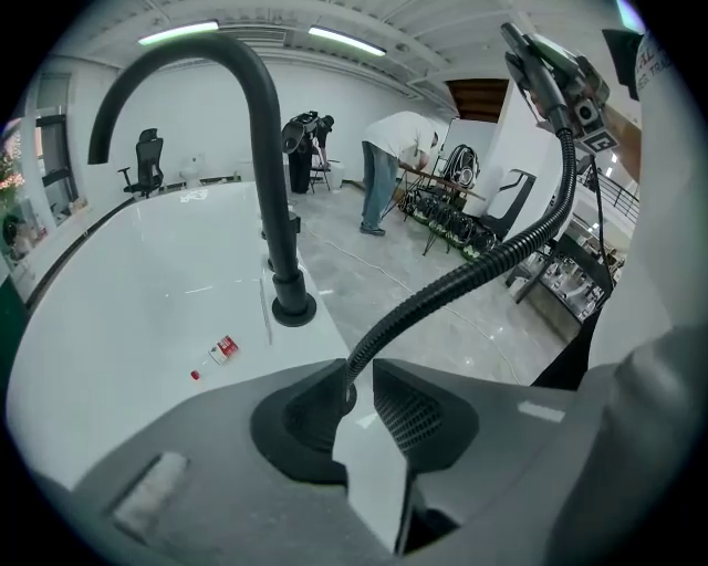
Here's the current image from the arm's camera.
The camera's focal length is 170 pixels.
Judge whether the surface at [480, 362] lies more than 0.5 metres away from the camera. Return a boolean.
True
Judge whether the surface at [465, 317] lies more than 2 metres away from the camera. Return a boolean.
False
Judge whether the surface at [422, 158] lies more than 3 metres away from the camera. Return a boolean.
False
